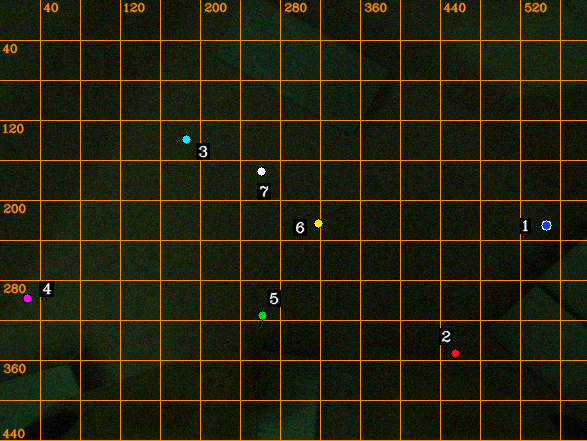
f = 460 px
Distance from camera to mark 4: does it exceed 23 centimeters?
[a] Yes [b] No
b
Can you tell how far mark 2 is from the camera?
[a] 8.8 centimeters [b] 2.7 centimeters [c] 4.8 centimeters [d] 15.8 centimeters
a
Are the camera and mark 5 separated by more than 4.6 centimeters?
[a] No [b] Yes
b
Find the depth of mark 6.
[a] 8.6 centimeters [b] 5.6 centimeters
a
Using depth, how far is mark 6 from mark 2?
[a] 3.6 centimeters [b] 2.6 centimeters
a
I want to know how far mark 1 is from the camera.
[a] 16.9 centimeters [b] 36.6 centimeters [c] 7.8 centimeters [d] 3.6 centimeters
c
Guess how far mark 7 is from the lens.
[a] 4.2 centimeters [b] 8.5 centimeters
b
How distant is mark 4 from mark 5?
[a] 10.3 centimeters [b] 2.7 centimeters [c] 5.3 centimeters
c
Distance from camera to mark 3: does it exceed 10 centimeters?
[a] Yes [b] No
b
